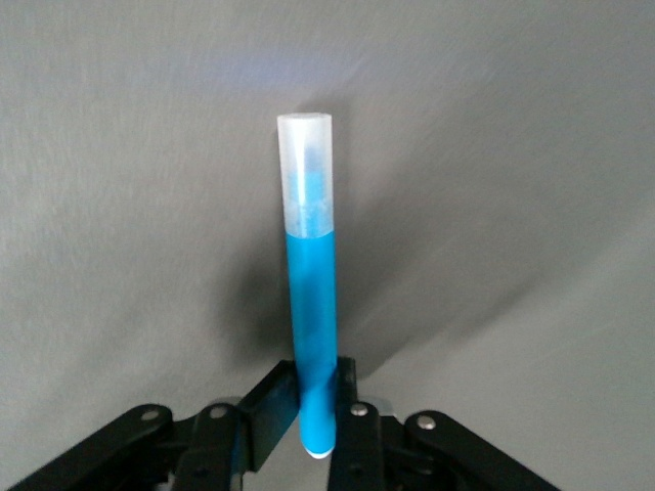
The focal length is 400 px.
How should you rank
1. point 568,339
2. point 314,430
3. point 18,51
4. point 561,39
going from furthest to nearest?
point 568,339, point 314,430, point 561,39, point 18,51

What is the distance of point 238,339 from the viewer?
148mm

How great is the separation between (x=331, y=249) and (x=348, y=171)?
0.028m

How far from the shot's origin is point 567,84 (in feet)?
0.430

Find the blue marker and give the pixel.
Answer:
(312, 297)

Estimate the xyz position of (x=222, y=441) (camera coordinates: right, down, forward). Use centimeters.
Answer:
(-2.7, 4.8, 9.8)

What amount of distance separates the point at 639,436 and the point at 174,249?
255 millimetres

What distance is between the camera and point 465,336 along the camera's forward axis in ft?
0.544

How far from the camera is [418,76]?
12.2 centimetres

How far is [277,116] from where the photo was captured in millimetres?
120

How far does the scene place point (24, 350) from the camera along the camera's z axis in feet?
0.446

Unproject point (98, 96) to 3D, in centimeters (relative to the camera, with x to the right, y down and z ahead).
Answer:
(-6.5, -4.2, 11.0)

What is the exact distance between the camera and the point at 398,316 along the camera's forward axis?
156mm

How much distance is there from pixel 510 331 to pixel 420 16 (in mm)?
128

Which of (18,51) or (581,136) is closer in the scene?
(18,51)

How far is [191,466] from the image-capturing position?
90 millimetres

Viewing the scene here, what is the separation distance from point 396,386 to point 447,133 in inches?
4.17

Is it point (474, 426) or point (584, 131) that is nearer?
point (584, 131)
